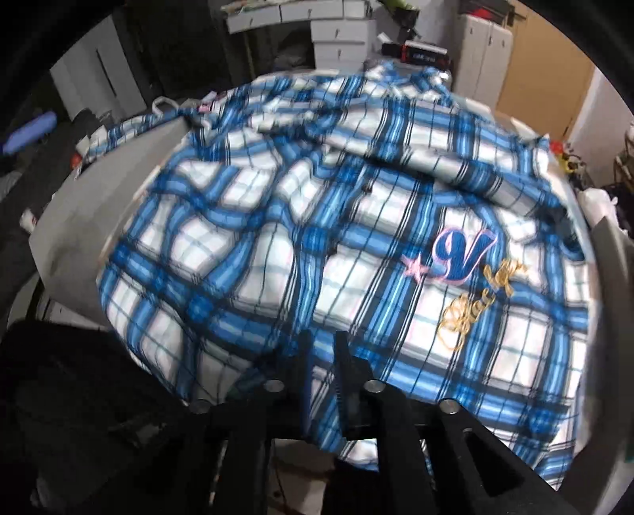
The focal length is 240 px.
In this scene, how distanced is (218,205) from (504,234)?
28.3cm

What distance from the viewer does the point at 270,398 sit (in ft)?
0.228

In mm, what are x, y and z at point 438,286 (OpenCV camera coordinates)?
(89, 10, 175)

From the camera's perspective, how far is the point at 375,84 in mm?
295

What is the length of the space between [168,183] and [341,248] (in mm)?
213

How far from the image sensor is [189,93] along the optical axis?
1411 mm

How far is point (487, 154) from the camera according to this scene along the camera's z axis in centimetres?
22.2

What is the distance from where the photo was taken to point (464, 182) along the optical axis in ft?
0.668

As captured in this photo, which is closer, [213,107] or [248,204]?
[248,204]

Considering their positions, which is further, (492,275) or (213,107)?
(213,107)

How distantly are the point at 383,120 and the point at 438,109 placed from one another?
0.269 feet

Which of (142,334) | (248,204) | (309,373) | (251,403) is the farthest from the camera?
(248,204)

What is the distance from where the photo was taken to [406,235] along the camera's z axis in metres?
0.195

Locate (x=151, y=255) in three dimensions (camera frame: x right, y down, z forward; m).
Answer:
(-0.164, -0.017, 0.191)

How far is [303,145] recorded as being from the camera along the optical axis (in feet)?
0.850

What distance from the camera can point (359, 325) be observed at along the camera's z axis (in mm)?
167

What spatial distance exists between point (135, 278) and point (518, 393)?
0.349 m

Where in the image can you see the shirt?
[277, 221]
